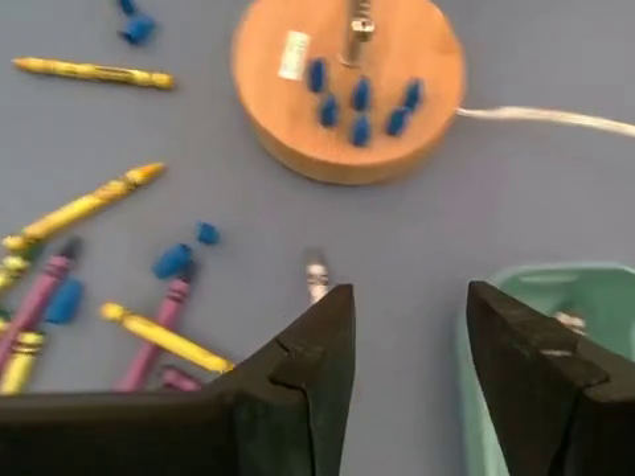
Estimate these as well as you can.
Q: To line up the gripper with the yellow crayon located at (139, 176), which way, right or left, should the gripper be moved in the camera's view?
A: left
Q: Which half of the photo should I crop off to keep the yellow crayon, left or right?
A: right
